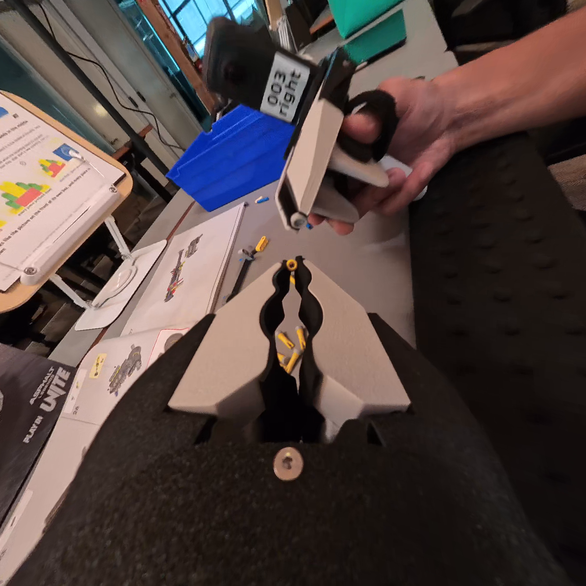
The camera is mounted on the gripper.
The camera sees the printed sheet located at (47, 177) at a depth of 40.5cm.
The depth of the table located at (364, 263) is 24.1cm.
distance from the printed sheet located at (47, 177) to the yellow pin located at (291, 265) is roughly 51.7cm
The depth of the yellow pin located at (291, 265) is 13.2cm.
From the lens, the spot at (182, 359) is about 7.7cm away.
